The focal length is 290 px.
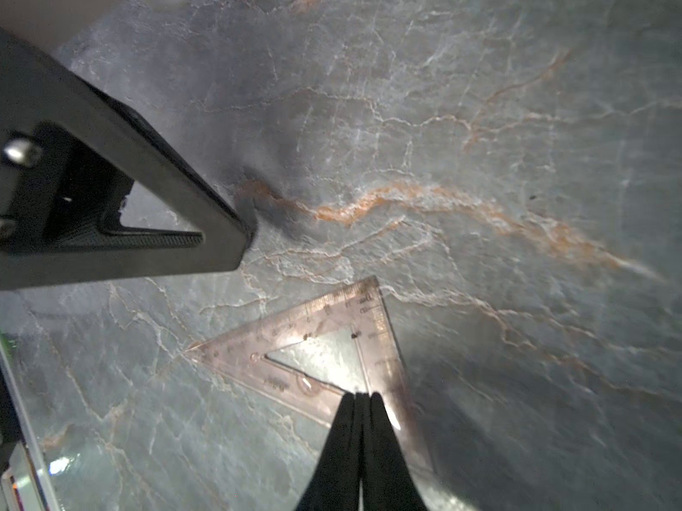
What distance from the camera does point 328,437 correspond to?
74mm

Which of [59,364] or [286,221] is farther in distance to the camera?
[59,364]

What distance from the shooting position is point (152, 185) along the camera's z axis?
8.9 centimetres

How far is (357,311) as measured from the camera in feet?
0.401

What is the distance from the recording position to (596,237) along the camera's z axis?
0.285 feet

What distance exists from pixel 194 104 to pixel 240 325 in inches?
5.20

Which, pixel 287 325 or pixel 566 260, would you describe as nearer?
pixel 566 260

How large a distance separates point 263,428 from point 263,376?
22mm

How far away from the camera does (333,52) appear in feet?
0.456

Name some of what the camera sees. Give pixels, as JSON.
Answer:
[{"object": "transparent purplish triangular plastic ruler", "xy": [323, 315]}]

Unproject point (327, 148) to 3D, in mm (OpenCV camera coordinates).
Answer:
(-6, -47, 136)

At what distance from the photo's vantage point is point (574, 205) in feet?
0.296

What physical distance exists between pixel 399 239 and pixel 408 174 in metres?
0.025

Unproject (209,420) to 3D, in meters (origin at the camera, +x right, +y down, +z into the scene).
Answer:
(-0.067, 0.080, 0.155)

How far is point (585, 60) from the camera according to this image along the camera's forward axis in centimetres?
9.2

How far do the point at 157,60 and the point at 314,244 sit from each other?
0.185 metres

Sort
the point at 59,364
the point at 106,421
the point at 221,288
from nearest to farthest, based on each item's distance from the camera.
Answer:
the point at 221,288
the point at 106,421
the point at 59,364

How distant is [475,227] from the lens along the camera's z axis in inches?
4.07
